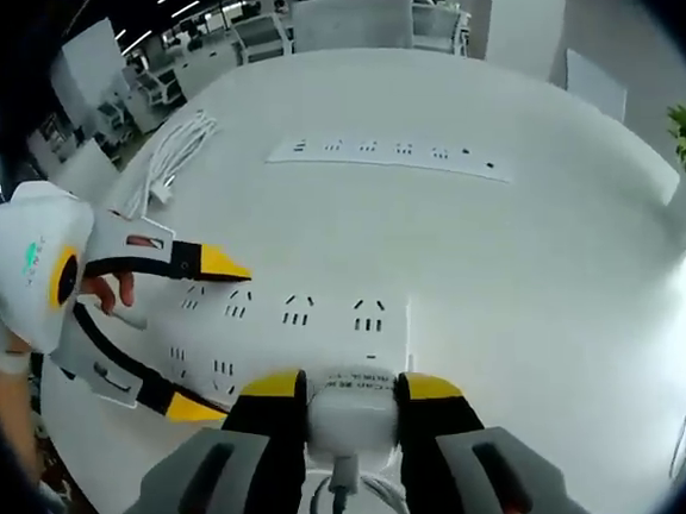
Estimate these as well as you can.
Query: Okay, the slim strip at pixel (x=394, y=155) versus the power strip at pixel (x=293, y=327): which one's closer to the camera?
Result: The power strip
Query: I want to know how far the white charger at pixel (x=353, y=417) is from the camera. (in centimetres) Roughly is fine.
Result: 8 centimetres
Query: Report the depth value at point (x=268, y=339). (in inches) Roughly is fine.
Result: 6 inches
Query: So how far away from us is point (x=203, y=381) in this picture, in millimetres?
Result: 141 millimetres
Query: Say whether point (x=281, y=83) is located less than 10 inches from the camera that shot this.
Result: No
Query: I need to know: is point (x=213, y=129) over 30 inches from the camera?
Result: No
